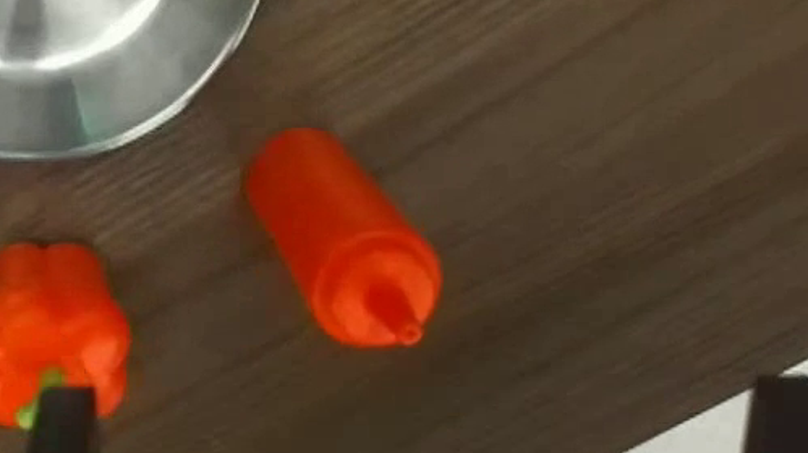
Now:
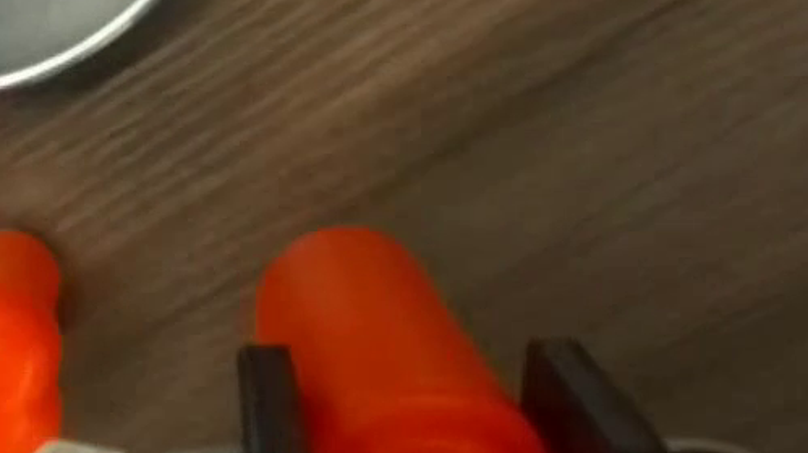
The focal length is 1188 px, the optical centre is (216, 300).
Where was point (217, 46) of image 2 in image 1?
[218, 115]
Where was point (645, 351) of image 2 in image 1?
[489, 312]
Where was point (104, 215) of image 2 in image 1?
[132, 229]
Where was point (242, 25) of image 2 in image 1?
[235, 101]
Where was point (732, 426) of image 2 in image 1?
[542, 359]
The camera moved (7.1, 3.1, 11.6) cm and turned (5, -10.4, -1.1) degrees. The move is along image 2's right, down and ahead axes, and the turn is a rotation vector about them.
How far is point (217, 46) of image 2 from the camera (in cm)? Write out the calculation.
In image 1: (218, 115)
Lens distortion: small
Without the rotation = (218, 115) rotated by (-5, 10.4, 1.1) degrees = (438, 220)
Disparity in x = 438 - 217 = 221 px
Pixels from centre = 438 - 216 = 222 px
Depth = (focal length * move right - pixels from centre * move ahead) / disparity = (1188 * 7.1 - 222 * 11.6) / 221 = (8434.8 - 2575.2) / 221 = 5859.6 / 221 = 26.5 cm
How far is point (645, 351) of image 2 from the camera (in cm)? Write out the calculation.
In image 1: (489, 312)
Lens distortion: small
Without the rotation = (489, 312) rotated by (-5, 10.4, 1.1) degrees = (730, 428)
Disparity in x = 730 - 645 = 85 px
Pixels from centre = 730 - 216 = 514 px
Depth = (focal length * move right - pixels from centre * move ahead) / disparity = (1188 * 7.1 - 514 * 11.6) / 85 = (8434.8 - 5962.4) / 85 = 2472.4 / 85 = 29.1 cm
